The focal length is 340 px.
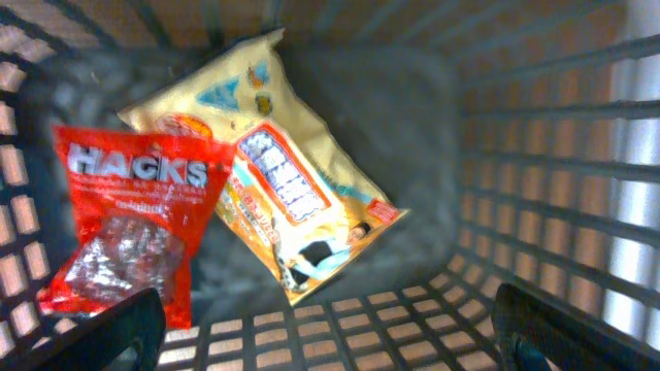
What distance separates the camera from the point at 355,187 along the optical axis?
0.914 feet

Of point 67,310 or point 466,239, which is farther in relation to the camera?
point 466,239

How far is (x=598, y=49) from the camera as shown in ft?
0.609

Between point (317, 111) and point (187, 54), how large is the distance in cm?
11.2

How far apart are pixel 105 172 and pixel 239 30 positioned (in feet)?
0.450

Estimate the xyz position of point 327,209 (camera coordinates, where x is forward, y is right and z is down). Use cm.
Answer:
(26.7, -0.3, 1.9)

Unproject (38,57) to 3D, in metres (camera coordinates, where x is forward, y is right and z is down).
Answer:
(0.225, -0.198, -0.088)

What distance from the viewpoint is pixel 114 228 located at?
0.804 feet

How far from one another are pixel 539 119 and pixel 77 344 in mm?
272

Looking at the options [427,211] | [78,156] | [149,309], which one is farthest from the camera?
[427,211]

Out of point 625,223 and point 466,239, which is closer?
point 625,223

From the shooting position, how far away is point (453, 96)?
12.47 inches

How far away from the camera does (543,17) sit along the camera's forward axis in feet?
0.658

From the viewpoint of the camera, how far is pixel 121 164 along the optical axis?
0.777ft

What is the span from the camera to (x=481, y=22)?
0.751 ft

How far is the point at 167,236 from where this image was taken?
25.2cm

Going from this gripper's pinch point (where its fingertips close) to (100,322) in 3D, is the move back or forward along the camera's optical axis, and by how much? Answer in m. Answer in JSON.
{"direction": "back", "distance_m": 0.023}

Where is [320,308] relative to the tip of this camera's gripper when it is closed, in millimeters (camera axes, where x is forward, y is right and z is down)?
(210, -9, 78)

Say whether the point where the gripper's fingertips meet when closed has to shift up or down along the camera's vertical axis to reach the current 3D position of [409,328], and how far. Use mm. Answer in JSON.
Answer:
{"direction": "down", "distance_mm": 84}

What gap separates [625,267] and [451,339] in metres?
0.127

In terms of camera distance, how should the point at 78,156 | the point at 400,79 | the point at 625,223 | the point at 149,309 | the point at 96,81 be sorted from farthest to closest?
the point at 400,79 > the point at 96,81 > the point at 78,156 > the point at 625,223 > the point at 149,309

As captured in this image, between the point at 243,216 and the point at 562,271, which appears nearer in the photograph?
the point at 562,271

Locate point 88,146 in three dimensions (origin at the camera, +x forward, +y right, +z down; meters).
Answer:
(0.230, -0.168, -0.027)

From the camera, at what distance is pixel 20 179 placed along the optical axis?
0.231 meters

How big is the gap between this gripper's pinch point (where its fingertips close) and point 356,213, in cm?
17.9

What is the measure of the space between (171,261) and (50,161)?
11.8 cm

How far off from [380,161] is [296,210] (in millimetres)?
99
